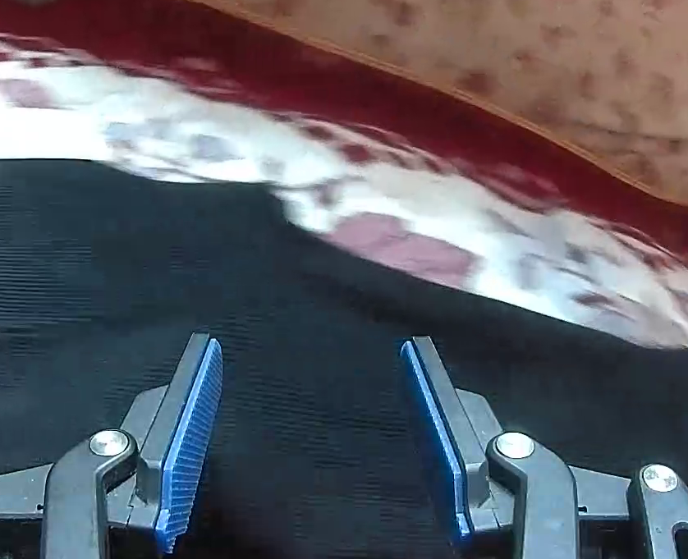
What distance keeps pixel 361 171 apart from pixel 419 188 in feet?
0.131

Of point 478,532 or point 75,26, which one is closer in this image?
point 478,532

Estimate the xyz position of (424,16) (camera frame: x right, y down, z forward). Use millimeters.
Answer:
(72, -222, 386)

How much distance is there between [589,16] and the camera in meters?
0.407

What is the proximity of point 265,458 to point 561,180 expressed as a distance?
1.267ft

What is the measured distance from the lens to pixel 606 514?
0.234ft

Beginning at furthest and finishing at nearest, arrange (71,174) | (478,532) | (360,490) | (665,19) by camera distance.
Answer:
(665,19) > (71,174) > (360,490) > (478,532)

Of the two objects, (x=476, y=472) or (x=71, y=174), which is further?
(x=71, y=174)

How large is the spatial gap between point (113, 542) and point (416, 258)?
8.65 inches

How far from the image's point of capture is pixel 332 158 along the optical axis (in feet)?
1.010

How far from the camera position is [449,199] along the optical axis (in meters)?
0.324

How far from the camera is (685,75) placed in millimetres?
448

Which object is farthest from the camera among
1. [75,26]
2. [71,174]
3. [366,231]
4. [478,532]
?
[75,26]

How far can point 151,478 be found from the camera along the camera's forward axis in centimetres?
7.2

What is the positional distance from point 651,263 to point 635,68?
0.211 metres

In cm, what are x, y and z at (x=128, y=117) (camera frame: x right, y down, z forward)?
(-12.1, -9.0, 25.6)

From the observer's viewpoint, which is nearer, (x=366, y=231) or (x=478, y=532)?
(x=478, y=532)

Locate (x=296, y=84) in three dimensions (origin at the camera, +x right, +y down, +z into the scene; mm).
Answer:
(-36, -151, 371)

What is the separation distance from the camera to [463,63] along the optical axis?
0.407m

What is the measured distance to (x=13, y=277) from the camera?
0.145m

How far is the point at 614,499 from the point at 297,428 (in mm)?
100

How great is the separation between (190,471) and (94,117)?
0.771 ft

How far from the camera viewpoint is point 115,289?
161 millimetres
